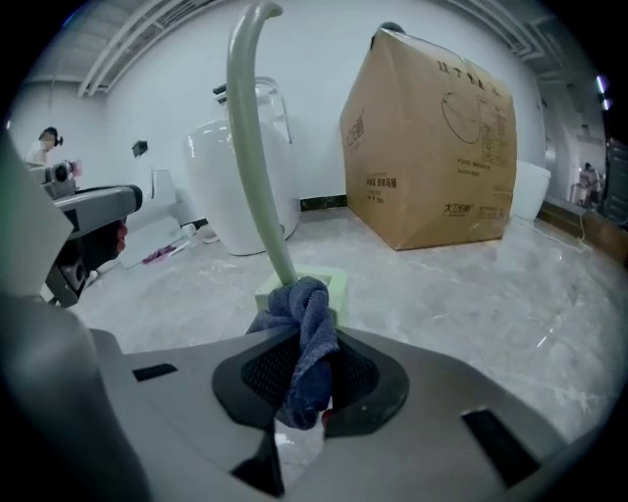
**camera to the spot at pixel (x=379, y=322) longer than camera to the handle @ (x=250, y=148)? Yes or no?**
yes

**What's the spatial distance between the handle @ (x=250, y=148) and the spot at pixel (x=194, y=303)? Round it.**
The distance is about 38 centimeters.

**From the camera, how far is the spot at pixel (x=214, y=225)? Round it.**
44 centimeters or so.

